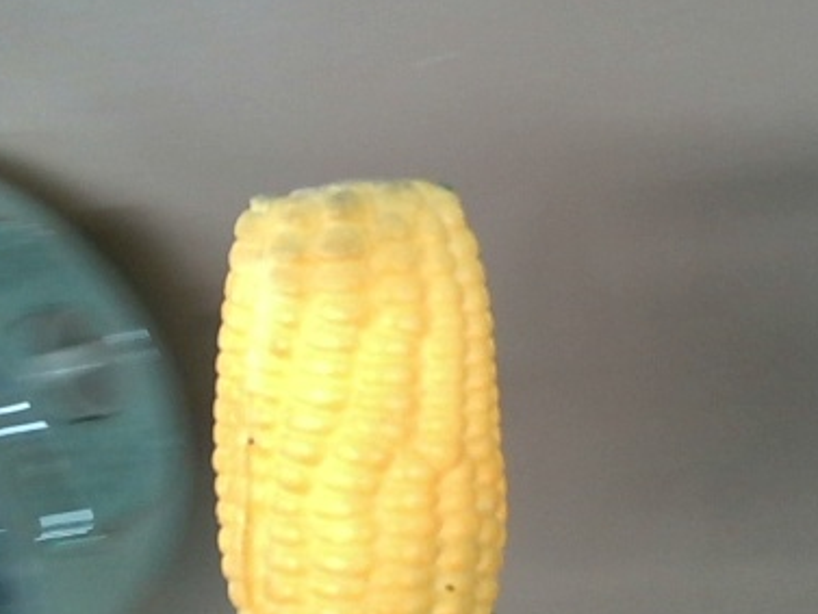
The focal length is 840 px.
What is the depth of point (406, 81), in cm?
32.4
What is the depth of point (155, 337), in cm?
37.1
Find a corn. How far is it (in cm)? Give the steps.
Position in the image: (356, 398)
Endpoints: (218, 512), (504, 512)
Size in the image = 504 − 218 = 286 px
Actual size ≈ 4.4 cm
Depth = focal length × actual size ÷ size in the image = 840 × 4.4 ÷ 286 = 12.9 cm
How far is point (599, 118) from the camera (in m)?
0.322
